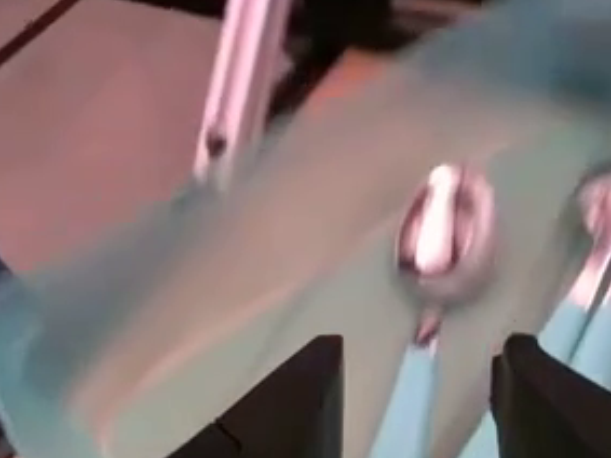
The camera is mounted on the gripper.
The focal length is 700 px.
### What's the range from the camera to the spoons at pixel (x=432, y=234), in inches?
10.0

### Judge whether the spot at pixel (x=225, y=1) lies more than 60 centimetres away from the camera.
No.

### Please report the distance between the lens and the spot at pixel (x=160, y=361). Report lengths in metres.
0.259

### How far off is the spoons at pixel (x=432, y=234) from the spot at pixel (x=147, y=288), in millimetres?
107

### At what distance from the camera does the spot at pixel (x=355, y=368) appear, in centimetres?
24.1

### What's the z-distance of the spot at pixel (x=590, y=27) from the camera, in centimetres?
26.8

